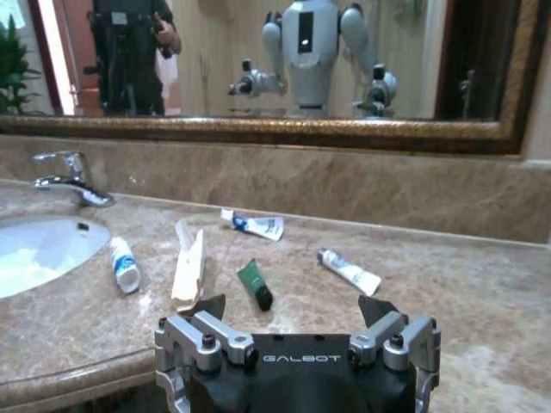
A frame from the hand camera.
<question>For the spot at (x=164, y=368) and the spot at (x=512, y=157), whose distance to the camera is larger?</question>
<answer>the spot at (x=512, y=157)</answer>
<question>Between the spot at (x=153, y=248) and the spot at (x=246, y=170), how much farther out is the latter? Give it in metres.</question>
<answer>0.093 m</answer>
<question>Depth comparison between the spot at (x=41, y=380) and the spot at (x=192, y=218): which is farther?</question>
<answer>the spot at (x=192, y=218)</answer>
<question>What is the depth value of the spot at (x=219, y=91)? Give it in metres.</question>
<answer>2.504 m</answer>
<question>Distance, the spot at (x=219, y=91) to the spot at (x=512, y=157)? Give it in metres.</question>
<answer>2.315 m</answer>
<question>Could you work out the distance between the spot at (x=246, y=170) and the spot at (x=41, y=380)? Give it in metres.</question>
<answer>0.463 m</answer>
